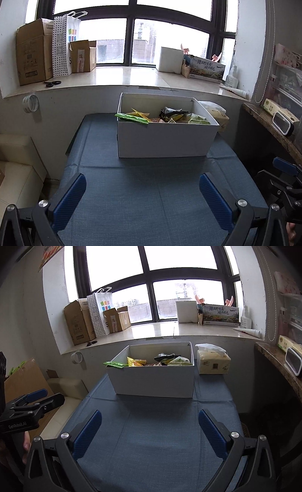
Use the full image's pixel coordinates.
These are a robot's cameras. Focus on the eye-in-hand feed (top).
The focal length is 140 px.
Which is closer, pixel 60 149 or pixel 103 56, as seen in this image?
pixel 60 149

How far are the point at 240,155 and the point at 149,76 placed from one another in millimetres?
959

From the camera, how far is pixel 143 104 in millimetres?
515

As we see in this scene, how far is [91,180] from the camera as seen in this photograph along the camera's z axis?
0.294 m

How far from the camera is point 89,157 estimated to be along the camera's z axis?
0.357m

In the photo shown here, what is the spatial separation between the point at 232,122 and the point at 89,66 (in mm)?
947

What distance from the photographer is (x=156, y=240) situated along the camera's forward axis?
192 mm

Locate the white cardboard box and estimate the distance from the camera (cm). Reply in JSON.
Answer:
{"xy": [164, 140], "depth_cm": 36.2}

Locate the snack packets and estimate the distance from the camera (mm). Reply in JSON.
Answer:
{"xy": [169, 117], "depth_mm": 459}

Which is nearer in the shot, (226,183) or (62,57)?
(226,183)

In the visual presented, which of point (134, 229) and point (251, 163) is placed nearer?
point (134, 229)

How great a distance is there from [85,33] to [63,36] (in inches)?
12.99

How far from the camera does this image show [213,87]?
2.528ft

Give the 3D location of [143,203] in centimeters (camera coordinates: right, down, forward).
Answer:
(-1.6, 17.7, 26.4)

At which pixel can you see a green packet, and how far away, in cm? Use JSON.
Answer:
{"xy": [132, 118], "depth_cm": 32.4}

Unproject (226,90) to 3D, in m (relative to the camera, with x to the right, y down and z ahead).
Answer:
(0.488, -0.220, 0.783)

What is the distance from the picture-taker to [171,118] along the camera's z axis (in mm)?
446

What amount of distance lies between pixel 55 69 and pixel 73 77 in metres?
0.177

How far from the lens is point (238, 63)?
756 millimetres

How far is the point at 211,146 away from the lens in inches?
18.44
